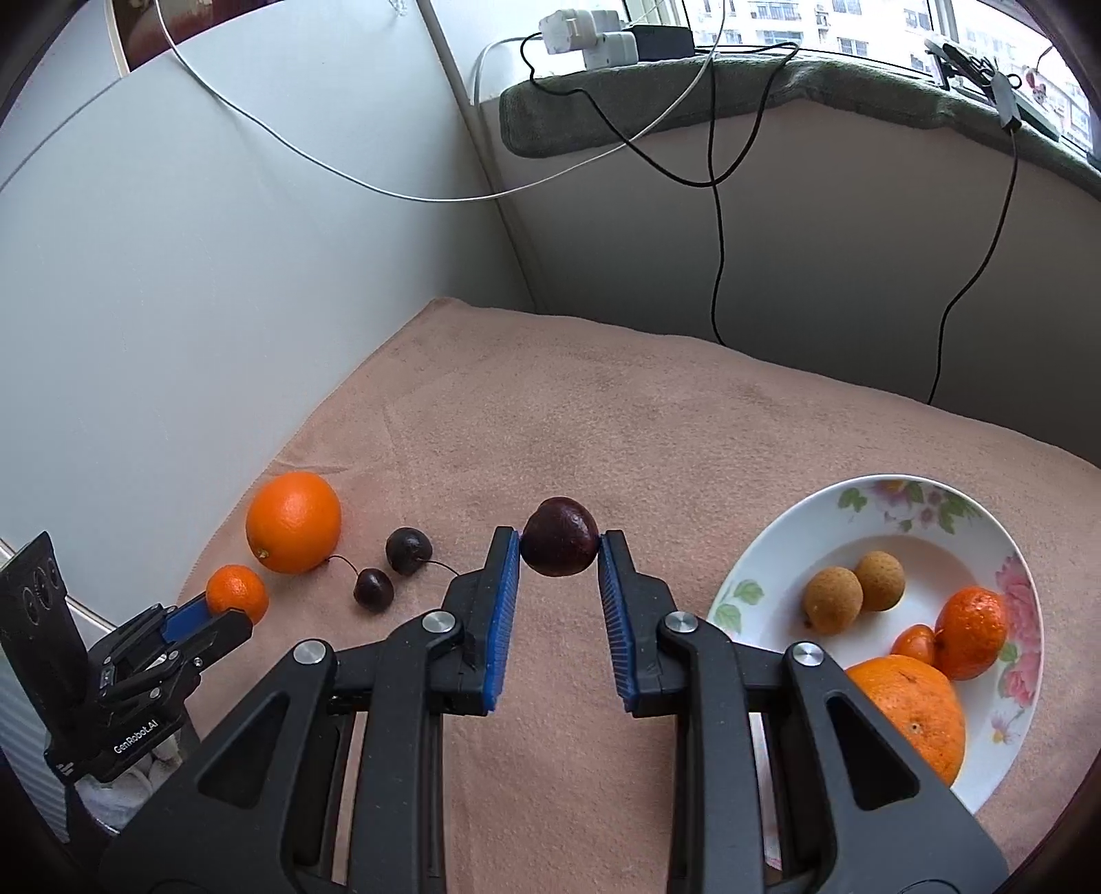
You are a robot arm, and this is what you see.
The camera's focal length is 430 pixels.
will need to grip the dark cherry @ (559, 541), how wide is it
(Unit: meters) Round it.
My estimate is 0.02 m.
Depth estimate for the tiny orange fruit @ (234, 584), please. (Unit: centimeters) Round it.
That's 16 cm.
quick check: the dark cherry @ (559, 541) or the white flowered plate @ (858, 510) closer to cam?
Pretty sure it's the dark cherry.
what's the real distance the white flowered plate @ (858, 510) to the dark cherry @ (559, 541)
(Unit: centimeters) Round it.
Around 14 cm, point to point.
